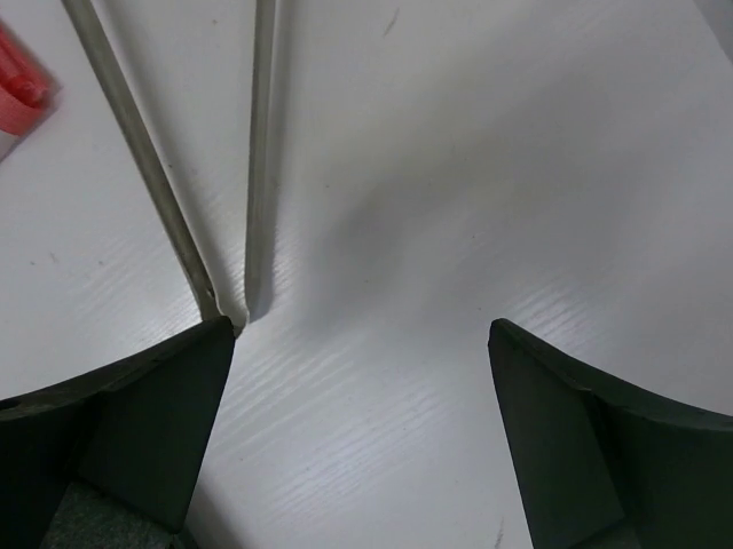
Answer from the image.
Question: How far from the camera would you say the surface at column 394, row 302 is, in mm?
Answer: 217 mm, roughly.

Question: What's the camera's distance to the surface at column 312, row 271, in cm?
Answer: The surface at column 312, row 271 sits about 21.5 cm away.

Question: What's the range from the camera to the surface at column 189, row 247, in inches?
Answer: 8.4 in, roughly.

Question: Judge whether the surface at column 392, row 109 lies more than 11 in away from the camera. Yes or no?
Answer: no

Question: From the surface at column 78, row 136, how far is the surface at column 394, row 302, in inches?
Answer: 6.5 in or so.

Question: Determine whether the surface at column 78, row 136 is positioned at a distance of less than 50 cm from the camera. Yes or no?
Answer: yes

